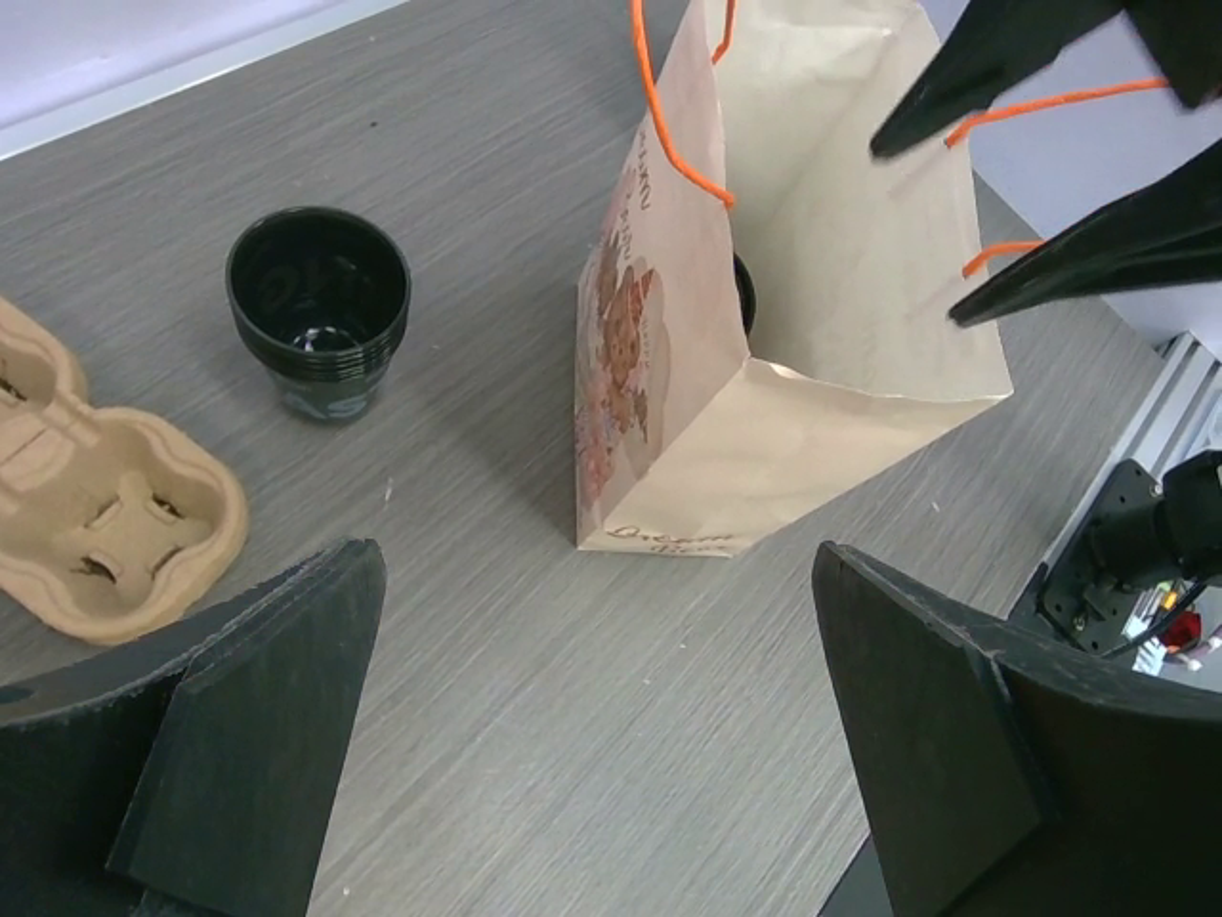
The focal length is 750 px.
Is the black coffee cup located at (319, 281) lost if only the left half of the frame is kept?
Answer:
no
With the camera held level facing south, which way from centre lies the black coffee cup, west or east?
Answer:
east
